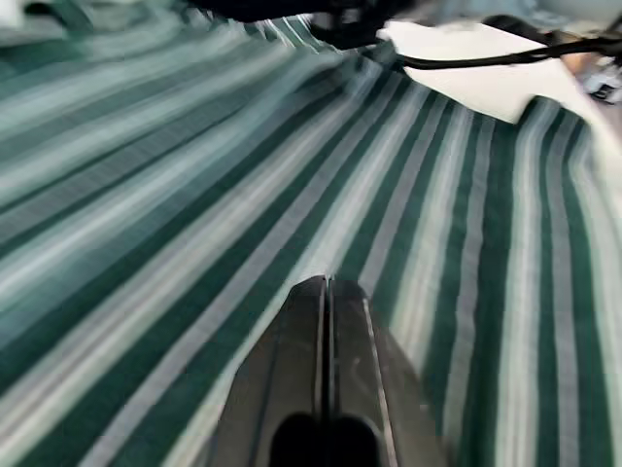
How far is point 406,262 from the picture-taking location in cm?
14.7

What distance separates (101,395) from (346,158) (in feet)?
0.571

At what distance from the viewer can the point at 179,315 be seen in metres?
0.113

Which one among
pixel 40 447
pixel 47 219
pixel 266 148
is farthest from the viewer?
pixel 266 148

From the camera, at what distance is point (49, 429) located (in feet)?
0.284

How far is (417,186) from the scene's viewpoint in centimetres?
19.1

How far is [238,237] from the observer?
0.140m

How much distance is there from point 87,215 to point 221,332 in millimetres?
81

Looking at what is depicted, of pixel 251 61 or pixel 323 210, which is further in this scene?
pixel 251 61

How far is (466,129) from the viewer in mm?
245

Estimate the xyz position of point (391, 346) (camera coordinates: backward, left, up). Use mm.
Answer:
(-64, -16, -20)

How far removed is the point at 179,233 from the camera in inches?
5.25

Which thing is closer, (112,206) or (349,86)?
(112,206)

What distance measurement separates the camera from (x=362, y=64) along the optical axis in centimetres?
27.1

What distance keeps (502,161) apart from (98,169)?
260 mm

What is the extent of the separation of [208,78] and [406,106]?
0.160 m

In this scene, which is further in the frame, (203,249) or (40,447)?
(203,249)

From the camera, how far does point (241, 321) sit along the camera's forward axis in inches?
4.55

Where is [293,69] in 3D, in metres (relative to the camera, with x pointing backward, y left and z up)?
(-0.244, 0.020, 0.153)

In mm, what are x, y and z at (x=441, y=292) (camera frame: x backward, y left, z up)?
(-139, -58, -18)

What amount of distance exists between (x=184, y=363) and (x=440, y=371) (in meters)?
0.096

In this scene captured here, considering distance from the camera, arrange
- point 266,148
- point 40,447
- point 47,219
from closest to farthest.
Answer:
1. point 40,447
2. point 47,219
3. point 266,148
